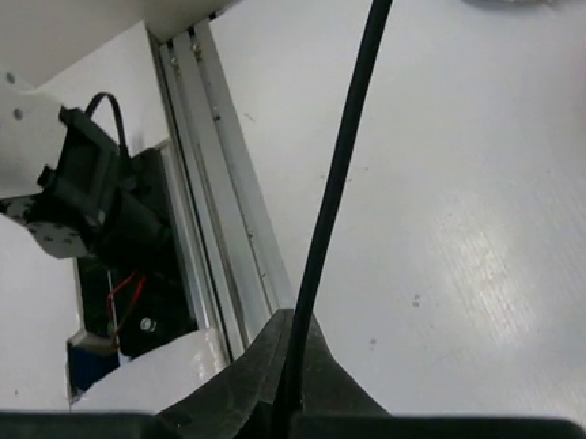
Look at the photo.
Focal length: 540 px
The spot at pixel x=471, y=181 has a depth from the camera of 38.0 cm.
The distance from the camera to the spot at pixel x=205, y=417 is 7.4 cm.
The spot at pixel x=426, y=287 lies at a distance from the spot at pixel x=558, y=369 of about 9.6 cm.
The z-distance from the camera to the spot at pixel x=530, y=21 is 41.8 cm.
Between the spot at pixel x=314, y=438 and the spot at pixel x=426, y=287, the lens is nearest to the spot at pixel x=314, y=438.
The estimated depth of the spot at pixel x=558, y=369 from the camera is 30.2 cm.
